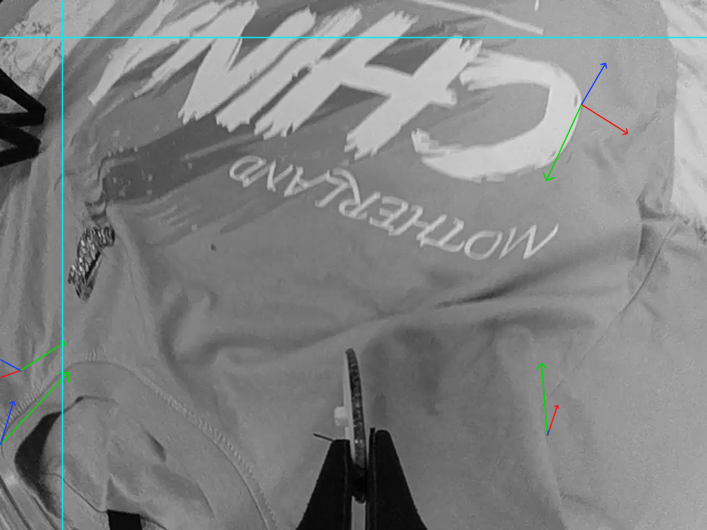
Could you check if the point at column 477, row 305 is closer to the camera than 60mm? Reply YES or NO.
NO.
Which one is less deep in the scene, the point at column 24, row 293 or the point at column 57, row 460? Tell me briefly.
Looks like the point at column 57, row 460.
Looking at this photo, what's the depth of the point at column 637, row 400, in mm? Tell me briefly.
Roughly 127mm from the viewpoint.
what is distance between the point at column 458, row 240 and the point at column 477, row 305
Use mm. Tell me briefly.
It's about 29mm.
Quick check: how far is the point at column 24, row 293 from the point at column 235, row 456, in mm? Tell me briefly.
About 174mm.
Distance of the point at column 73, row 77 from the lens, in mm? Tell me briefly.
It's about 239mm away.
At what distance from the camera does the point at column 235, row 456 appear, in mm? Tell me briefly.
About 140mm.
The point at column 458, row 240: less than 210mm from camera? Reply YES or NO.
YES.
